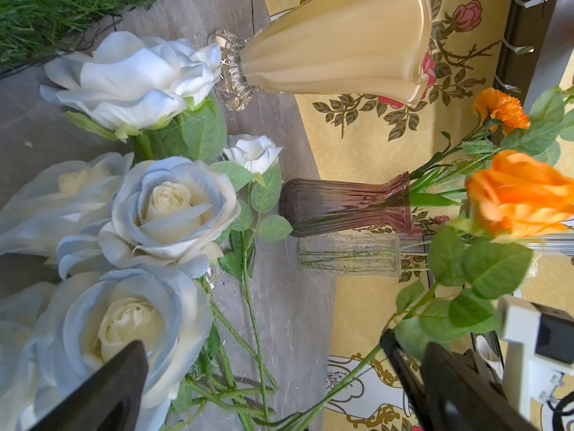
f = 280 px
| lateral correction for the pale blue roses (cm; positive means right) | -6 |
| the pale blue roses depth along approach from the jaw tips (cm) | 8 |
